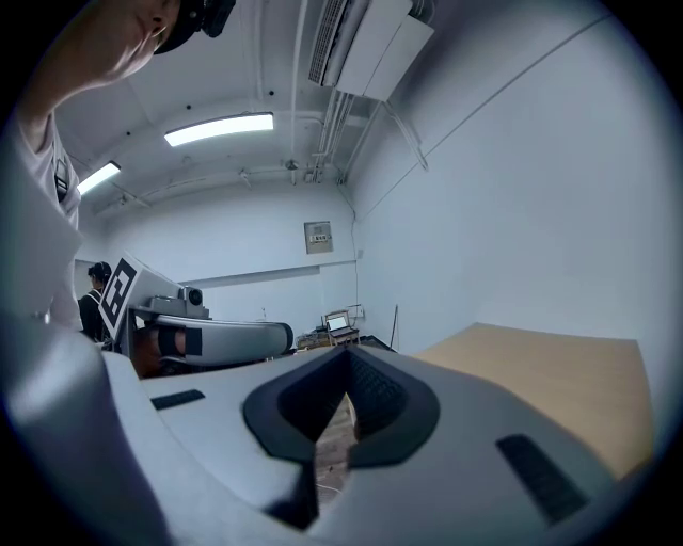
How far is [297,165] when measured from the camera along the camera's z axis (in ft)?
6.594

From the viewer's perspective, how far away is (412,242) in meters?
1.512

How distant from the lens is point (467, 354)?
60.1cm

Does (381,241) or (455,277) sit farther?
(381,241)

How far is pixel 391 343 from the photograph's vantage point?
6.647 ft

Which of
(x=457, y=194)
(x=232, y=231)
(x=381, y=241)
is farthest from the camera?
(x=232, y=231)

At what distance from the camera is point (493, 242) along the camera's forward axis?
765 millimetres

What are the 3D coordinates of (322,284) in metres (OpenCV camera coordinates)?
(-0.384, 0.253, 2.687)

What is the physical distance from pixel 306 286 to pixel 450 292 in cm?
212.6

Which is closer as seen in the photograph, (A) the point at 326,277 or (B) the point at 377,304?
(B) the point at 377,304

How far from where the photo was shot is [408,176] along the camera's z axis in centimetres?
138.3

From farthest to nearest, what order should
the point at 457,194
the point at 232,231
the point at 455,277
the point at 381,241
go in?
1. the point at 232,231
2. the point at 381,241
3. the point at 455,277
4. the point at 457,194

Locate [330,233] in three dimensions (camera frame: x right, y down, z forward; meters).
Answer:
(-0.265, -0.628, 2.742)

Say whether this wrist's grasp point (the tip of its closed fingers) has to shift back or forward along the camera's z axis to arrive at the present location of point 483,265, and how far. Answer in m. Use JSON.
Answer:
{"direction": "forward", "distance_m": 0.744}

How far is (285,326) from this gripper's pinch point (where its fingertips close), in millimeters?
41

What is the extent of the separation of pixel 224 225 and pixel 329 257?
1.875 metres

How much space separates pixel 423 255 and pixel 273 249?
7.160 ft

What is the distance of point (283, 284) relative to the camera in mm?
2562

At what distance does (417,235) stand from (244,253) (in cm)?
248.7

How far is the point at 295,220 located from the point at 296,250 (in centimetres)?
51.8

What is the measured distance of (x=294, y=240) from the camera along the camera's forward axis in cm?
257.8

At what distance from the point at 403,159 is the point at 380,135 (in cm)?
62.3

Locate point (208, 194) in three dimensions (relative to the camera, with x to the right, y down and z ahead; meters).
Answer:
(-2.440, -1.331, 2.207)

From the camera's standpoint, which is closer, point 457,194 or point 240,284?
point 457,194

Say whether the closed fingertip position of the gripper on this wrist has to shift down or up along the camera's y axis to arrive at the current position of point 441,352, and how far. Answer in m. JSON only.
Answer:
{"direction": "down", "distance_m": 0.369}

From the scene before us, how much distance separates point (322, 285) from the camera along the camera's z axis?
8.814ft

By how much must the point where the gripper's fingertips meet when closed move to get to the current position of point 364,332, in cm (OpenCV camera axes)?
(35.5, 111.4, 274.7)
